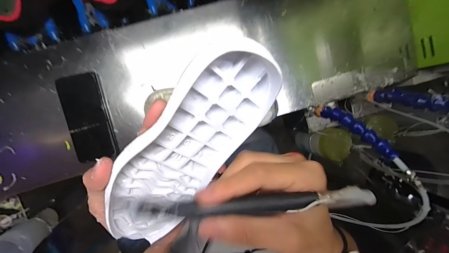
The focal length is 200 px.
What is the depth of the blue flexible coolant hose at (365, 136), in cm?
34.6
